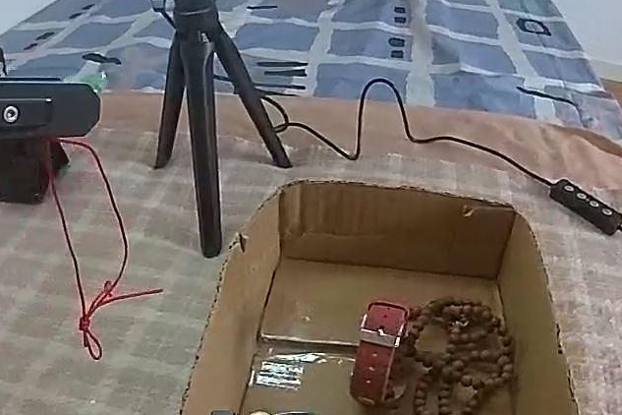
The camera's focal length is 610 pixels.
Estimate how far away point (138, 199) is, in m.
0.503
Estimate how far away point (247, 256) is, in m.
0.357
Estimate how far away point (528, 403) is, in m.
0.298
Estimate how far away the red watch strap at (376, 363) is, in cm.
30.8
